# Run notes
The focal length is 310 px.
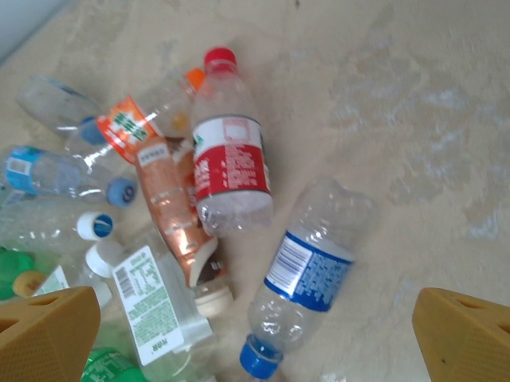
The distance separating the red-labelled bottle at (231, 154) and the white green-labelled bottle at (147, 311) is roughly 6.3 inches.
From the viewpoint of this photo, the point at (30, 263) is 16.1 inches away.
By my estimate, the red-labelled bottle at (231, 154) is 9.5 inches from the camera.
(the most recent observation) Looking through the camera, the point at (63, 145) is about 17.2 inches away.
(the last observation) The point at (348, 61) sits 10.9 inches from the camera.
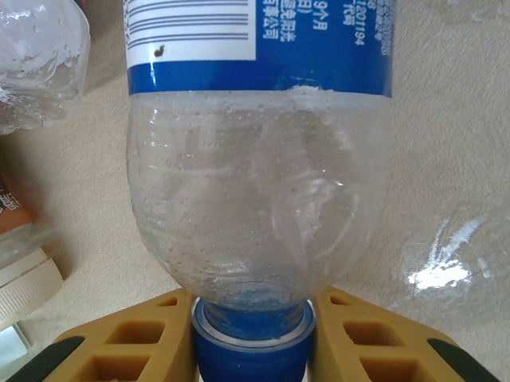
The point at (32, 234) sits 4.7 inches from the camera.
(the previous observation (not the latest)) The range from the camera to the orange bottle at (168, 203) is 10.6 inches.
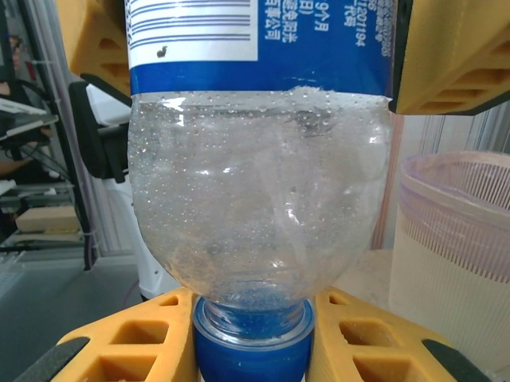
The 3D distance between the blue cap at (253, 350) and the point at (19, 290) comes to 34.8 inches.
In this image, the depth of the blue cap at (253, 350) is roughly 2.4 inches.
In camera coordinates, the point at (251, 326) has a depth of 2.5 inches.
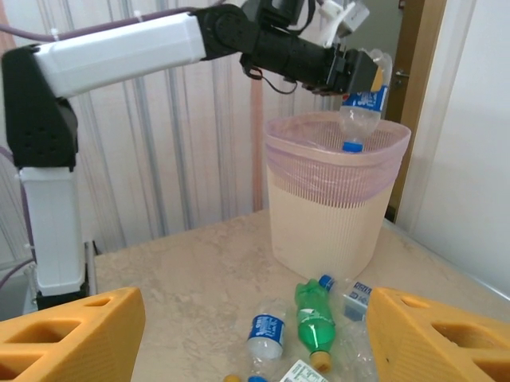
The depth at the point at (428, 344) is 2.5 inches.
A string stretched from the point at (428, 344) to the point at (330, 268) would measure 22.7 inches.
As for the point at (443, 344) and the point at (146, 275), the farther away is the point at (146, 275).
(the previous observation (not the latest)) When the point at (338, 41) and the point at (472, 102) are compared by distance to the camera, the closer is the point at (338, 41).
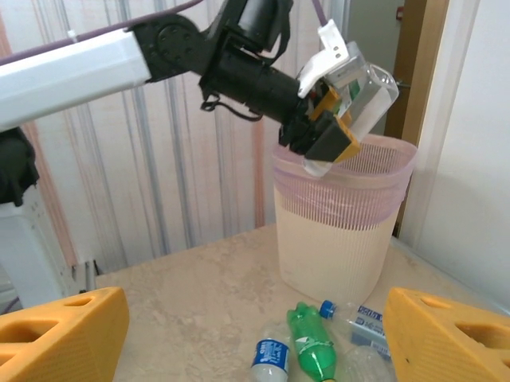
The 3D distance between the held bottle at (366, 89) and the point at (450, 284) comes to 21.6 inches.
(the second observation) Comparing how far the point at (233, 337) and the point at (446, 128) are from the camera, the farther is the point at (446, 128).
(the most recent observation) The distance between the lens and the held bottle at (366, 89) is 14.2 inches.
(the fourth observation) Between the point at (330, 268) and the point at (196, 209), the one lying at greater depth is the point at (196, 209).
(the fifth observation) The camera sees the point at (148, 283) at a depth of 28.2 inches.
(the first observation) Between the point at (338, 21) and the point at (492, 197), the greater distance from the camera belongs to the point at (338, 21).
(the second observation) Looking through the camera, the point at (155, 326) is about 2.8 inches away.
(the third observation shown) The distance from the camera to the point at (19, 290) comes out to 28.6 inches.
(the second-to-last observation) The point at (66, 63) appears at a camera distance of 13.4 inches.
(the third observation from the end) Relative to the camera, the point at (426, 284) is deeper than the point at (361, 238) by 16.8 inches.
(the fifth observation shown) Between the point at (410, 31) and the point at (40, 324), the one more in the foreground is the point at (40, 324).
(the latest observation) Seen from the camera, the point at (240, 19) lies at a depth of 13.3 inches.
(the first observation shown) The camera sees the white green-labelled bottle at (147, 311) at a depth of 11.0 inches.
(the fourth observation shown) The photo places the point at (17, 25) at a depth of 22.8 inches.
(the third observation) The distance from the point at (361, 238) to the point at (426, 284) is 20.2 inches.
